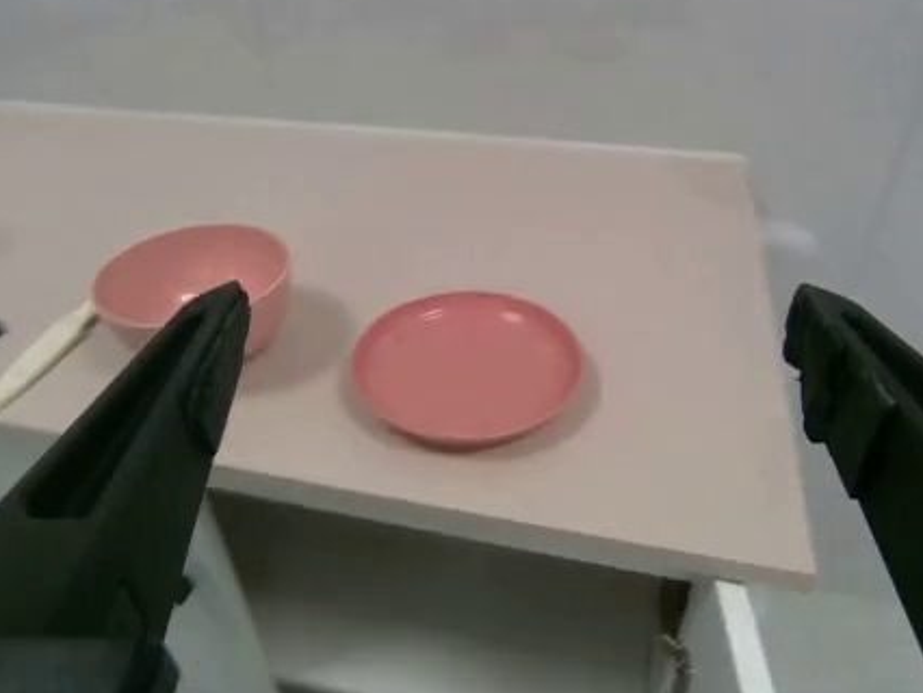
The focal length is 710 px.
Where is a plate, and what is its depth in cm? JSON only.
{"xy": [469, 367], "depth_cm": 53.8}
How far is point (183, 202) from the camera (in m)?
0.776
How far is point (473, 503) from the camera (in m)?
0.432
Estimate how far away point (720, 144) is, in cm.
83.3
